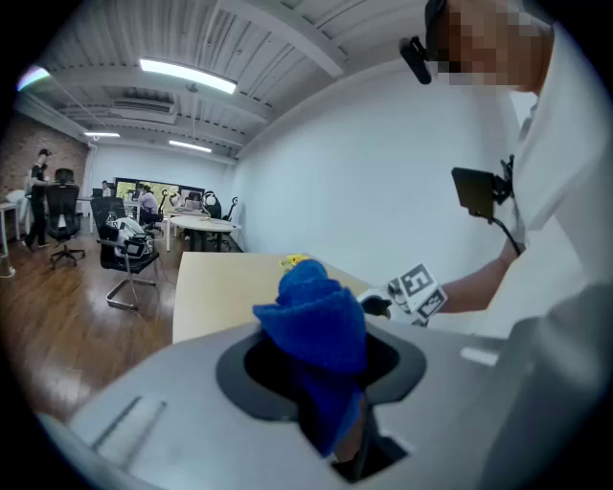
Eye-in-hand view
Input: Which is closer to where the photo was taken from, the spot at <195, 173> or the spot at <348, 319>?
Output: spot at <348, 319>
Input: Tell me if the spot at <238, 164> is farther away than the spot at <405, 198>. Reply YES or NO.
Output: YES.
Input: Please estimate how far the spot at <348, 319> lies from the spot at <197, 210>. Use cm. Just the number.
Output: 337
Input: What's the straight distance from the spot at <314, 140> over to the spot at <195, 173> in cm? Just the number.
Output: 423
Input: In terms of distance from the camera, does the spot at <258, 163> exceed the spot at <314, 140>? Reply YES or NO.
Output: YES.
